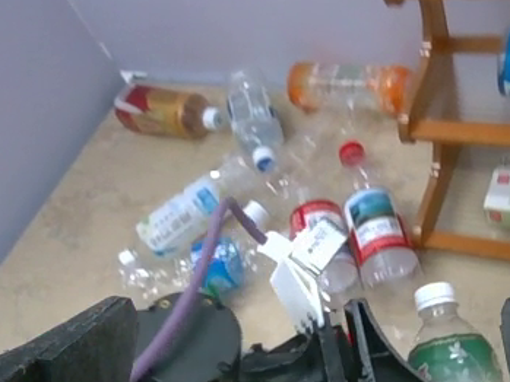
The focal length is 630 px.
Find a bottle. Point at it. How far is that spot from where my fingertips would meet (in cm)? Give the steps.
Where the fingertips would meet: at (318, 304), depth ≈ 15.0 cm
Bottle: at (383, 251), depth ≈ 67.1 cm
Forward = object depth − fingertip depth = 67.1 − 15.0 = 52.1 cm
Right of the fingertips ≈ 6.4 cm
Down from the fingertips ≈ -0.1 cm
Straight-line distance = √(forward² + right² + down²) = √(52.1² + 6.4² + (-0.1)²) = 52.5 cm
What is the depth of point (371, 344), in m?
0.40
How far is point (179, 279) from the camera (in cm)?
76.9
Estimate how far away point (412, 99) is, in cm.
62.1
